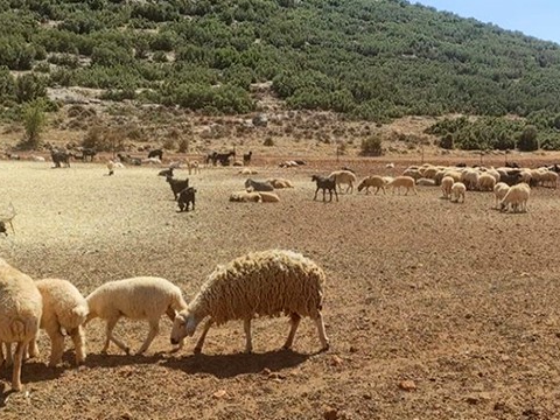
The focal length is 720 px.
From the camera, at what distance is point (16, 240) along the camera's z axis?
16448 mm

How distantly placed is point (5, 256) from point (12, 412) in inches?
312

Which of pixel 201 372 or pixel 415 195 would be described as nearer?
pixel 201 372

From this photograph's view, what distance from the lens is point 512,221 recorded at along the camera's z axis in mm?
22990

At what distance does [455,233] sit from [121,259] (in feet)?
31.5

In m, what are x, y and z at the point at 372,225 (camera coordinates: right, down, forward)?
(2.72, 0.46, 21.29)

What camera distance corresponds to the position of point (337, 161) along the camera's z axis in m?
50.1

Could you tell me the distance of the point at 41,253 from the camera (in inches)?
600

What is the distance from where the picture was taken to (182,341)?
32.8 ft

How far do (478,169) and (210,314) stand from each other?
28891 mm

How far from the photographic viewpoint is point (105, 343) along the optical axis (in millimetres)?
9953

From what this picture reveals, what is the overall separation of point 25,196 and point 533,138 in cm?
5426

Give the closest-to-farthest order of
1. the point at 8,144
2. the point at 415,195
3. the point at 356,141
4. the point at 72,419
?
the point at 72,419
the point at 415,195
the point at 8,144
the point at 356,141

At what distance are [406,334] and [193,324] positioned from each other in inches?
121

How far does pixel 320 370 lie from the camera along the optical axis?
29.8 feet

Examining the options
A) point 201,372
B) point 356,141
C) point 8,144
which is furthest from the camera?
point 356,141

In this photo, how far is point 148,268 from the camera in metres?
14.3

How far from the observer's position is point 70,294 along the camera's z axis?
30.5 ft

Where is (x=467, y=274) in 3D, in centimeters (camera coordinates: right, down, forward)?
(382, 132, 1493)

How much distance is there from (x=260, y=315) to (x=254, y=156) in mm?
43059

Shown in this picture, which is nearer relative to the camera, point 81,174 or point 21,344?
point 21,344

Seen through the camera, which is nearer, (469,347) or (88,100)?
(469,347)

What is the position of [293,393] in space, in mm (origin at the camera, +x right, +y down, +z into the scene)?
(152, 2098, 8237)
